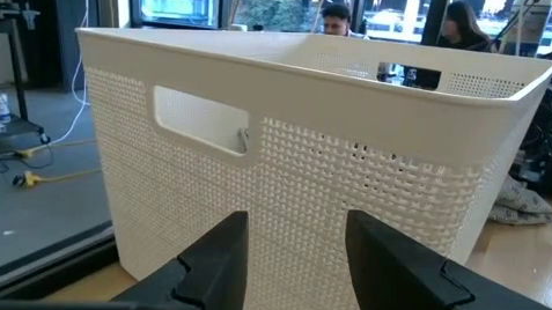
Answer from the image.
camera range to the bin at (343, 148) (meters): 0.16
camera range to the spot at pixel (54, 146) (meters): 2.71
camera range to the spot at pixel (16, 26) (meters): 2.42
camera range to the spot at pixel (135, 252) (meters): 0.31
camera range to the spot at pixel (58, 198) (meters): 2.04
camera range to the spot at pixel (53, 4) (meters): 3.31
